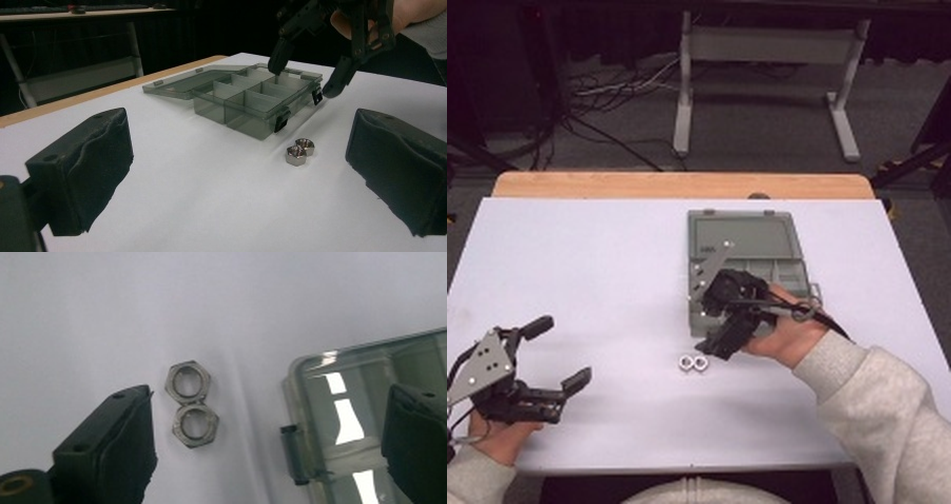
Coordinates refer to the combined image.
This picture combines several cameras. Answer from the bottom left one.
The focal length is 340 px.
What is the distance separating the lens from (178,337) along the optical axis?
0.179 metres

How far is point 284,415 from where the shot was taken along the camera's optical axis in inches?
6.94

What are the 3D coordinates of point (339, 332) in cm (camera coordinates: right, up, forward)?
(6.4, 2.5, 18.4)

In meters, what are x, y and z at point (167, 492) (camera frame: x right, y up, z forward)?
(-0.028, -0.057, 0.168)

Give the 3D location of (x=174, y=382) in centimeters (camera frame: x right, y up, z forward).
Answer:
(-2.4, -0.2, 16.9)

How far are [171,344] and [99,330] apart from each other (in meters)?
0.037

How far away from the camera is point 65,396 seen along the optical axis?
172 mm

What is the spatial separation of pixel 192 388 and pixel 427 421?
0.117m

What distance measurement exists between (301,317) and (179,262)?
72 millimetres

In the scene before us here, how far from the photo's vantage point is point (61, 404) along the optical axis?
0.563 ft

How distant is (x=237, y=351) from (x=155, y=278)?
59 millimetres

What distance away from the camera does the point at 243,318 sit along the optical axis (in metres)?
0.183

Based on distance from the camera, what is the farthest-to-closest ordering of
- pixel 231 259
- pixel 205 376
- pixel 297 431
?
1. pixel 231 259
2. pixel 205 376
3. pixel 297 431

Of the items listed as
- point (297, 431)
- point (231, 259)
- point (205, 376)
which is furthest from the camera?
point (231, 259)

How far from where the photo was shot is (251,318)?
0.600 ft

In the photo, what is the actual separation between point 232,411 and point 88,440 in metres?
0.111

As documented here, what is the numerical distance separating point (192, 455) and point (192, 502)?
2.4 cm

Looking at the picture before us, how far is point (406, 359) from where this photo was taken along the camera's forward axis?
18.3 cm

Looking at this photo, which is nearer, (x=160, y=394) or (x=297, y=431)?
(x=297, y=431)

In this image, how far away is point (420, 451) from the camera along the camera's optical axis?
0.263 feet

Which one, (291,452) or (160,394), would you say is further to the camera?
(160,394)

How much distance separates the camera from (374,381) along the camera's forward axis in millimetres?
181
